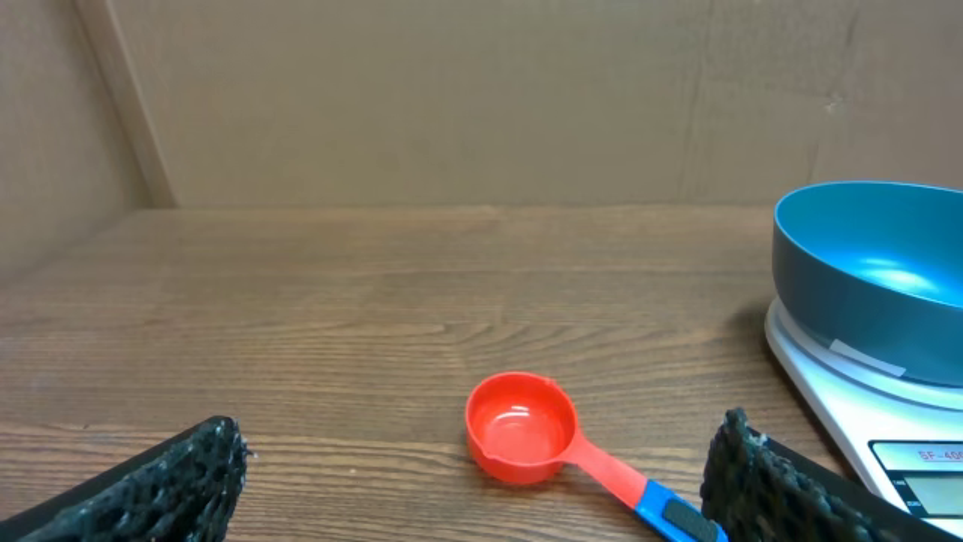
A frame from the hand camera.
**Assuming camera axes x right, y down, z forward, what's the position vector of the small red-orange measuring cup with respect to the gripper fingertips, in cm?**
(2.7, 6.4, 19.3)

